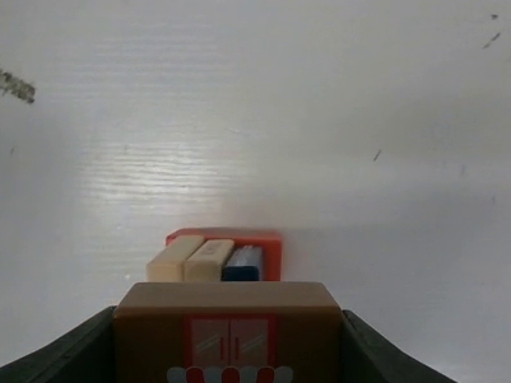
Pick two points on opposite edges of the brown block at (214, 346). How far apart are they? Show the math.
Physical size ≈ 5.8 cm
Opposite edges: (115, 347), (338, 345)
Size in the image = √((338 - 115)² + (347 - 345)²) = 223 px
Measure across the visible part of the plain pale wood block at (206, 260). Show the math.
Physical size ≈ 1.6 cm
Opposite edges: (185, 260), (224, 260)
Size in the image = 224 - 185 = 39 px
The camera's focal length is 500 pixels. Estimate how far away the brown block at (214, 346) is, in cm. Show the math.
Depth = focal length × physical size / size in the image = 500 × 5.8 / 223 = 13.0 cm
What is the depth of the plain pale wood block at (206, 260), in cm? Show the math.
Depth = focal length × physical size / size in the image = 500 × 1.6 / 39 = 20.5 cm
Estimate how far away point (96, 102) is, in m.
0.274
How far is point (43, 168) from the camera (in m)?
0.282
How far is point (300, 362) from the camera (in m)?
0.130
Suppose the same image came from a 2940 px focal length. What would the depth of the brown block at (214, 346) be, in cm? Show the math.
Depth = focal length × physical size / size in the image = 2940 × 5.8 / 223 = 76.5 cm
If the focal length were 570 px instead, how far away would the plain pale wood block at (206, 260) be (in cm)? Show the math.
Depth = focal length × physical size / size in the image = 570 × 1.6 / 39 = 23.4 cm
